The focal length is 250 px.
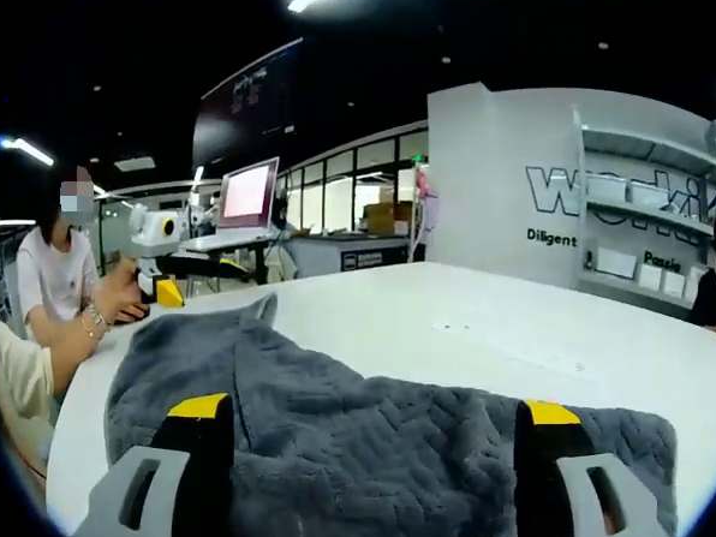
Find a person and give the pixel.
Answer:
(54,269)

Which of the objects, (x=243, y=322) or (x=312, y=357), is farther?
(x=243, y=322)

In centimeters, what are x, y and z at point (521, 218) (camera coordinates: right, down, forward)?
(160.5, -53.0, 210.5)

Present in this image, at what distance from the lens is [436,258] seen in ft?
8.963

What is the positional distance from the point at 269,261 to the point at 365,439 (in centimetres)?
276.2

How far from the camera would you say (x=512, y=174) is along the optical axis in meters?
2.094

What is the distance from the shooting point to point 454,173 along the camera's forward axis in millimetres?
2477

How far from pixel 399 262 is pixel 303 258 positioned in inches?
41.49

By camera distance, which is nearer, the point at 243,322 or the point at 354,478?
the point at 354,478

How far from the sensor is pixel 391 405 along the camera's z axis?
198 mm

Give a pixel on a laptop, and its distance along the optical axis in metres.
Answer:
[240,209], 0.814 metres

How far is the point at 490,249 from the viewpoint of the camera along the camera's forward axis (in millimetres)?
2360

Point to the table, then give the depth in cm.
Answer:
(511, 335), 35.3 cm

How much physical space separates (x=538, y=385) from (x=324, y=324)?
333 millimetres

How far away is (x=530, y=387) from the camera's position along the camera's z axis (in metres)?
0.217

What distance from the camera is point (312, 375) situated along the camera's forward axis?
0.237 meters

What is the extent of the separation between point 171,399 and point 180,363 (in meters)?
0.076

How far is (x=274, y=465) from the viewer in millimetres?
117

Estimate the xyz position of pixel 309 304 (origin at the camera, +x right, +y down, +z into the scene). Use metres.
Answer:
(-0.101, 0.074, 0.518)
